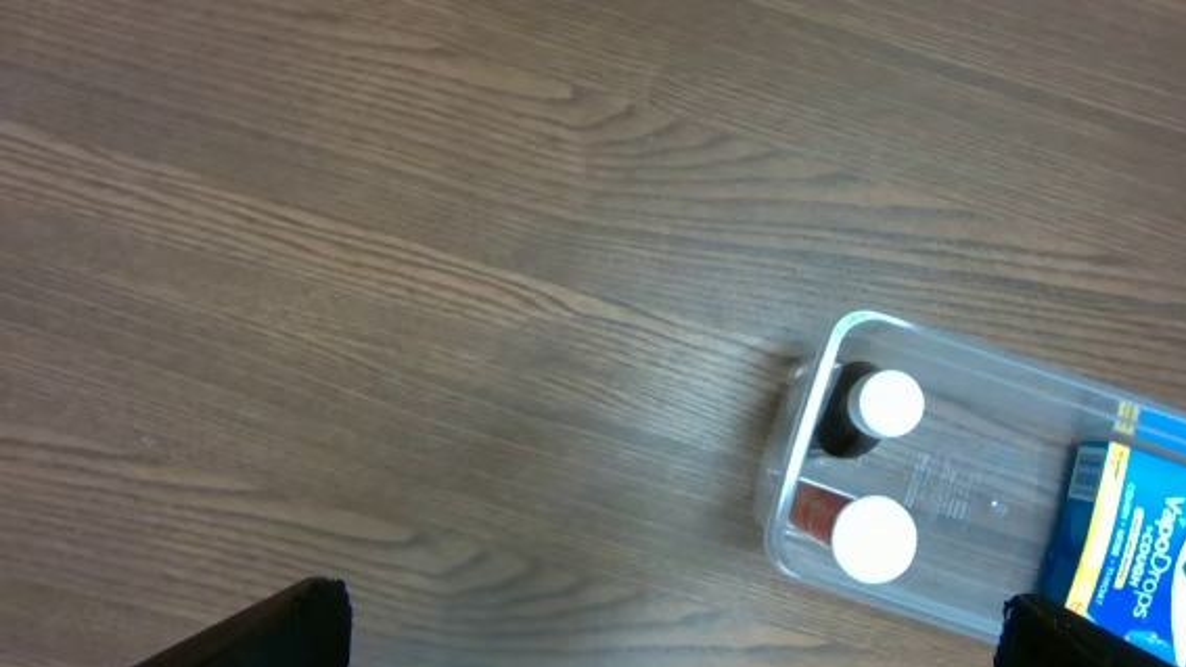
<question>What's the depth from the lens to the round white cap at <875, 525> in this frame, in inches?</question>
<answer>11</answer>
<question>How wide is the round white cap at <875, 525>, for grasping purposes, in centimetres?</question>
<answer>3</answer>
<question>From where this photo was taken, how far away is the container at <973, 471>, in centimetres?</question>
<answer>42</answer>
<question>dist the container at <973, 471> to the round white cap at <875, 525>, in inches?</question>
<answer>7</answer>
